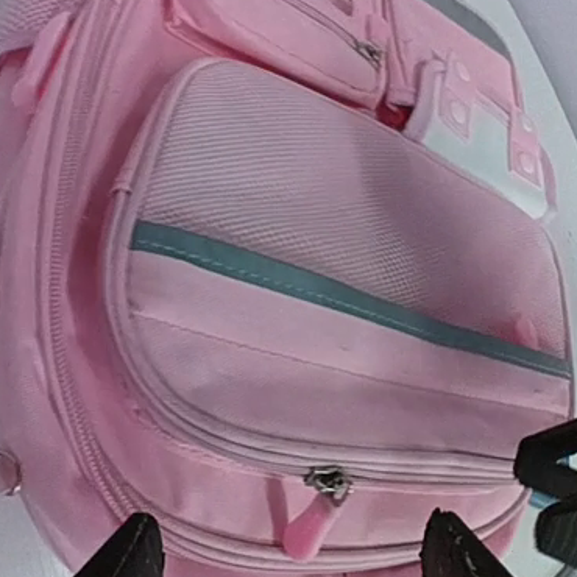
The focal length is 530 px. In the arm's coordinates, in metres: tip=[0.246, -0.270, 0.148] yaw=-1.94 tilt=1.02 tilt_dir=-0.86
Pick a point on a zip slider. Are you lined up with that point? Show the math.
Zip slider: pixel (307, 529)
Going straight down, the gripper lands at: (91, 496)
Offset right in the image ~ 0.041 m
Offset up in the image ~ -0.004 m
Image right, in the arm's axes = (cos(yaw), sin(yaw)) = (cos(-1.94), sin(-1.94)) = (-0.361, -0.933)
Image up, in the arm's axes = (-sin(yaw), cos(yaw)) = (0.933, -0.361)
Move = offset right * image right + offset up * image up = 0.041 * (-0.361, -0.933) + (-0.004) * (0.933, -0.361) = (-0.019, -0.037) m
Goal = tip + move = (0.246, -0.270) + (-0.019, -0.037) = (0.227, -0.307) m
Distance to move = sqrt((-0.019)**2 + (-0.037)**2) = 0.042 m
Lined up (within 0.02 m)? 0.042 >= 0.02, so no
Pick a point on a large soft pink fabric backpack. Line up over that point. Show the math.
Large soft pink fabric backpack: pixel (262, 292)
Going straight down, the gripper lands at: (91, 496)
Offset right in the image ~ 0.017 m
Offset up in the image ~ 0.067 m
Image right, in the arm's axes = (cos(yaw), sin(yaw)) = (cos(-1.94), sin(-1.94)) = (-0.361, -0.933)
Image up, in the arm's axes = (-sin(yaw), cos(yaw)) = (0.933, -0.361)
Move = offset right * image right + offset up * image up = 0.017 * (-0.361, -0.933) + 0.067 * (0.933, -0.361) = (0.056, -0.040) m
Goal = tip + move = (0.246, -0.270) + (0.056, -0.040) = (0.302, -0.310) m
Distance to move = sqrt(0.056**2 + (-0.040)**2) = 0.069 m
Already lined up (within 0.02 m)? 0.069 >= 0.02, so no
